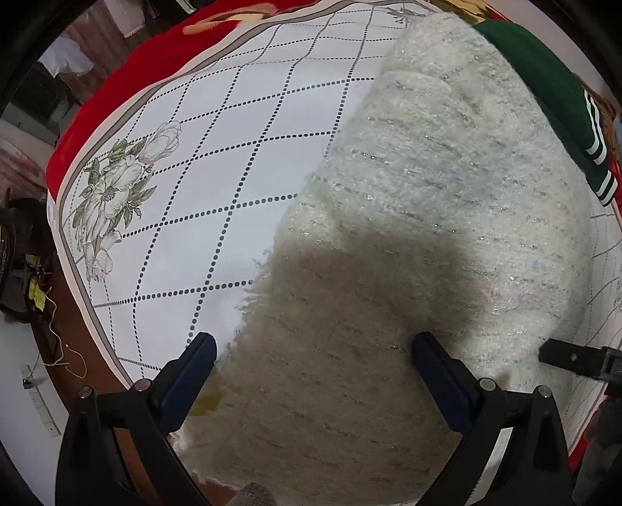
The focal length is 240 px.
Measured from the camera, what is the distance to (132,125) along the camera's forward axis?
159mm

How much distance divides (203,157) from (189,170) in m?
0.01

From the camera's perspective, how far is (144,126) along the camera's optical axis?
156 millimetres

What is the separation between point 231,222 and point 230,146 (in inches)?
2.20

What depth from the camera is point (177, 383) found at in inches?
2.55

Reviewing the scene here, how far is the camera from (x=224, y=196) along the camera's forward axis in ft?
0.45

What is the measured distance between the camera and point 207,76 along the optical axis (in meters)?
0.16

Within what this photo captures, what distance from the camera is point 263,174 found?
0.14 metres

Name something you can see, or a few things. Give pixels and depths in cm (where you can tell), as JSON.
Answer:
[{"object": "red blanket", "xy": [128, 82]}, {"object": "fuzzy off-white knit garment", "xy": [428, 218]}, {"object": "white patterned cloth", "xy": [218, 164], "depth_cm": 14.1}]

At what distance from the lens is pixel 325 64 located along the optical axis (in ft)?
0.50

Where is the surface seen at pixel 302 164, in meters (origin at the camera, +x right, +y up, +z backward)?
(-0.007, 0.055, -0.138)

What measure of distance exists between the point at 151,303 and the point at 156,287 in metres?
0.01

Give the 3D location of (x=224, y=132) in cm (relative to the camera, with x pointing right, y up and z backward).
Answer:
(-6.3, 8.7, -14.5)

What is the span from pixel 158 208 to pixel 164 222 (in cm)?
1.3

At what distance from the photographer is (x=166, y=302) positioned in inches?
5.04
